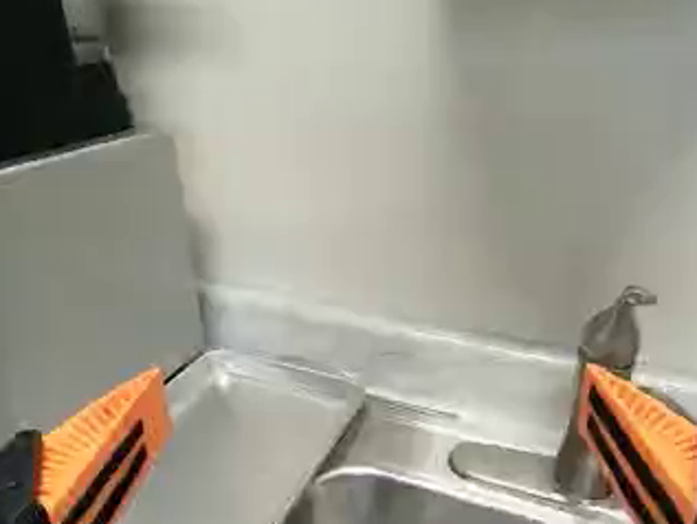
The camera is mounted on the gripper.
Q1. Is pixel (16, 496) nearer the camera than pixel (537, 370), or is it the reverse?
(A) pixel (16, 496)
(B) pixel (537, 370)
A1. (A) pixel (16, 496)

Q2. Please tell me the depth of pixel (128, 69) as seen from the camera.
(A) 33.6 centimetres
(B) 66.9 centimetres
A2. (B) 66.9 centimetres

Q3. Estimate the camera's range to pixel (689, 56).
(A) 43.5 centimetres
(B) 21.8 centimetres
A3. (A) 43.5 centimetres

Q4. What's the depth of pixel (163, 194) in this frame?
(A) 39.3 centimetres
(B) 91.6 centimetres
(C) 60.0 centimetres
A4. (C) 60.0 centimetres

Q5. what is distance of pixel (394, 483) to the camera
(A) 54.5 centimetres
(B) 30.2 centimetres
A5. (A) 54.5 centimetres

